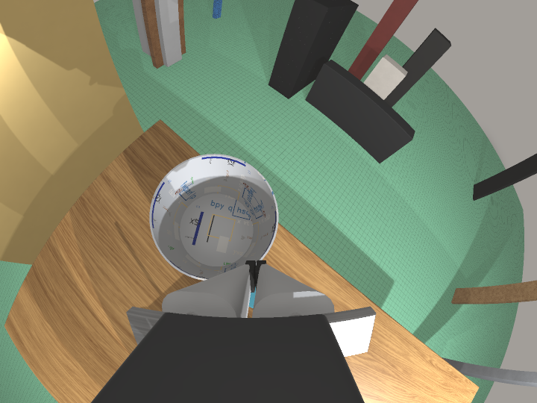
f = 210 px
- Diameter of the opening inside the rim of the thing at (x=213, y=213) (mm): 122 mm
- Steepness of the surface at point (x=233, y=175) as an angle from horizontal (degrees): 85 deg
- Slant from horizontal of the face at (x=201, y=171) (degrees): 86 deg
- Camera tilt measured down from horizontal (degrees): 69 deg
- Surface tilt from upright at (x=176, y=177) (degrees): 2 deg
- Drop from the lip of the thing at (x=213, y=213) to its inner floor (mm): 89 mm
